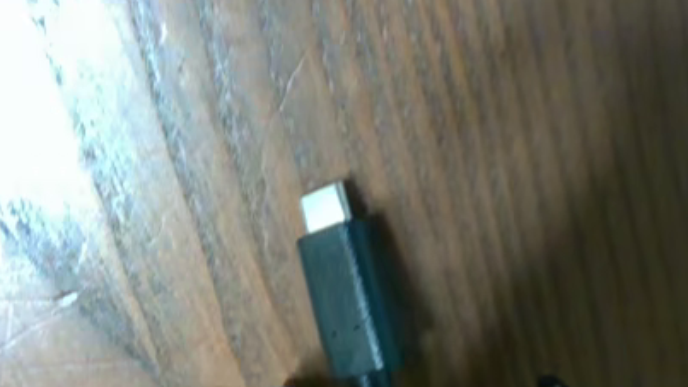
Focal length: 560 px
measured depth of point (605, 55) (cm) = 8.9
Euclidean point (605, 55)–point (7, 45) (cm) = 9.0
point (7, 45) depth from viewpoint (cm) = 8.2
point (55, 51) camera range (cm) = 8.3
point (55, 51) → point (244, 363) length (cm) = 5.5
